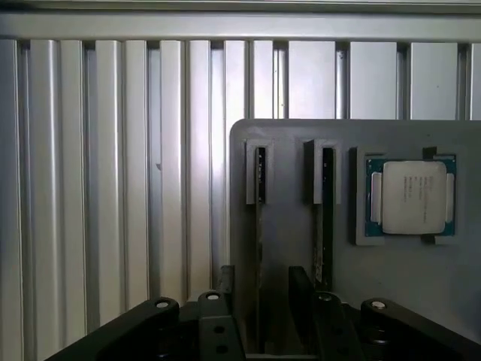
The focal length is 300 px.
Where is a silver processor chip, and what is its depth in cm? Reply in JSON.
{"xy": [415, 186], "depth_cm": 16.9}
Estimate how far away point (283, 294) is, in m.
0.18
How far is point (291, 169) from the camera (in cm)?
18.1
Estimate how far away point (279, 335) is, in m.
0.18
